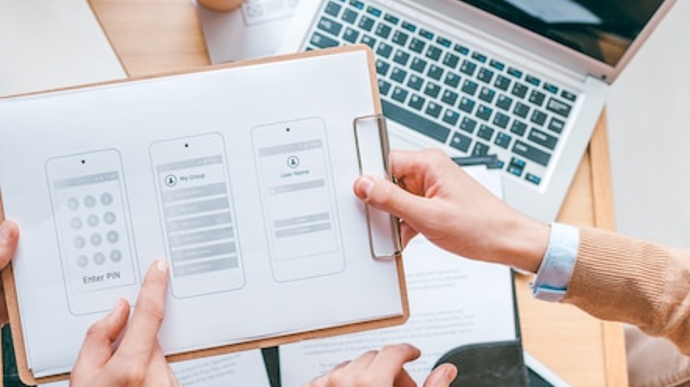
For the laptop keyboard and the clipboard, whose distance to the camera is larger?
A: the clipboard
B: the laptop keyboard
B

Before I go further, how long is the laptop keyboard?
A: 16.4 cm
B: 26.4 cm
B

